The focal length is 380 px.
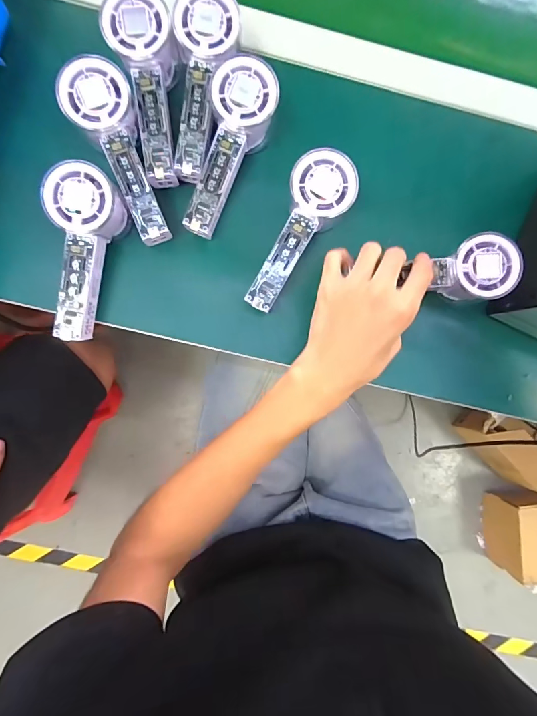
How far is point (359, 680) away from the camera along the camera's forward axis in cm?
23.9

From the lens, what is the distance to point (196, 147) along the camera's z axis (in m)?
0.346

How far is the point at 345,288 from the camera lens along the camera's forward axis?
30.9 centimetres

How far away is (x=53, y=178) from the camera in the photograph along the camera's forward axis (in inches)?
12.21

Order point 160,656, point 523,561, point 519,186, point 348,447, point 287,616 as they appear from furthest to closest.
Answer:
point 523,561, point 348,447, point 519,186, point 287,616, point 160,656

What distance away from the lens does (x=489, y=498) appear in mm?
1160

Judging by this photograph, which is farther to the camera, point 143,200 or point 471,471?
point 471,471

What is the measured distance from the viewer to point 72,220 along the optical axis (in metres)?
0.320

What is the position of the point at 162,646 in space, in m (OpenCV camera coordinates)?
(-0.073, 0.200, 0.264)

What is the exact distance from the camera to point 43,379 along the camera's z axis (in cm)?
52.4

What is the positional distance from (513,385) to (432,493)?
0.873 metres

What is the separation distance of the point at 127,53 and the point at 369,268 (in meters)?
0.278

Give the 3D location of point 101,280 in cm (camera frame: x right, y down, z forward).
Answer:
(-16.0, -7.4, 36.5)

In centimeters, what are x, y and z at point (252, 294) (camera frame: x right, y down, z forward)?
(-1.5, -5.8, 34.7)

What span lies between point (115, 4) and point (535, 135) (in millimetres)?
420

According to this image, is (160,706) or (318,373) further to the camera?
(318,373)

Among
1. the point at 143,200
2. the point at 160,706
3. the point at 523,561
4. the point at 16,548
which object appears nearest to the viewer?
the point at 160,706

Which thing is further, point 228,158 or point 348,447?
point 348,447

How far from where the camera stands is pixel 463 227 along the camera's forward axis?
1.283 feet

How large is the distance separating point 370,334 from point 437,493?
1.072m

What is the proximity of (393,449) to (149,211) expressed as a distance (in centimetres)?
106.3

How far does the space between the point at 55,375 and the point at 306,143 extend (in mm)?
444

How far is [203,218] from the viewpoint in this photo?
0.346m
